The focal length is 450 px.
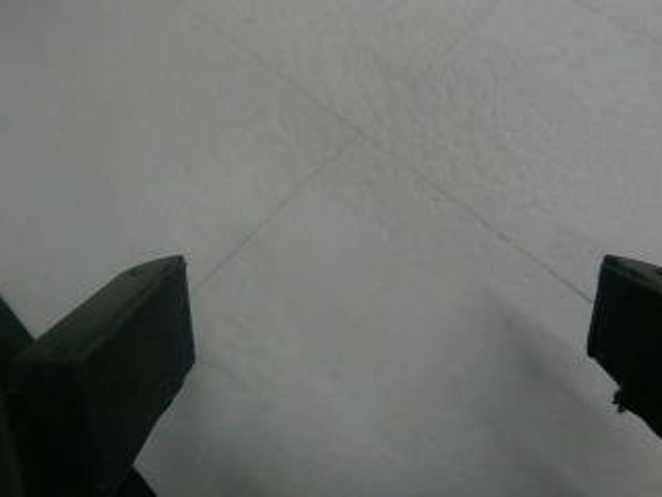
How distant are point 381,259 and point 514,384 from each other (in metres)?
0.049

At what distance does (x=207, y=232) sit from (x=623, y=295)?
0.360ft

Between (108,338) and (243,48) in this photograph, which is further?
(243,48)

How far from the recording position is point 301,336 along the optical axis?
126 mm

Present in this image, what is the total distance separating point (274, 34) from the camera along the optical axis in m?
0.166

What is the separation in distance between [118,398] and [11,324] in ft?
0.305

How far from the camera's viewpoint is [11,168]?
0.505ft

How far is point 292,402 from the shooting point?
0.120m

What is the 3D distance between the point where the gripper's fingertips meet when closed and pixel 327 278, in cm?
2.4

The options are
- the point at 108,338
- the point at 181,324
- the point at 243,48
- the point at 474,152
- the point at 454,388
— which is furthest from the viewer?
the point at 243,48

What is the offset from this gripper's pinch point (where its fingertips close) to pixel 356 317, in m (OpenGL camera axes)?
(-0.006, -0.013, -0.014)

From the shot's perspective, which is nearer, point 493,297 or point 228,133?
point 493,297

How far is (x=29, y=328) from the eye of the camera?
13.4cm

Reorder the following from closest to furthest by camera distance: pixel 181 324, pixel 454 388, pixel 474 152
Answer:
pixel 181 324 < pixel 454 388 < pixel 474 152

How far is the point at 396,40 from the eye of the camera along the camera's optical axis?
0.160 metres

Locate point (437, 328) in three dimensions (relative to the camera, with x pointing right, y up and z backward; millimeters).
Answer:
(29, -22, -123)

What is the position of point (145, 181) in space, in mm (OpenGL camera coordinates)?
(-60, 22, -148)

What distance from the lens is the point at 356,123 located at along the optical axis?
149 mm

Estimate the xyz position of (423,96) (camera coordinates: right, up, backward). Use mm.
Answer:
(31, 51, -150)

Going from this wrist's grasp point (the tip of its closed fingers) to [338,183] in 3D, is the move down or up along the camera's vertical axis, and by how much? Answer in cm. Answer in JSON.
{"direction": "up", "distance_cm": 2.7}

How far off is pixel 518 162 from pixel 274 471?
0.372 feet

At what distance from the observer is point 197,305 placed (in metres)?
0.132

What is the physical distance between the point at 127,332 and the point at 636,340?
0.086 meters

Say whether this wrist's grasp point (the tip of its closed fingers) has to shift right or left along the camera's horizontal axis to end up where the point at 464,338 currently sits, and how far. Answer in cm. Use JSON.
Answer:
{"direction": "right", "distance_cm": 2.3}

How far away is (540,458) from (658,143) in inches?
4.06

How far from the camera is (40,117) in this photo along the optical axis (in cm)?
16.1

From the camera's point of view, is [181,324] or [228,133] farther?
[228,133]
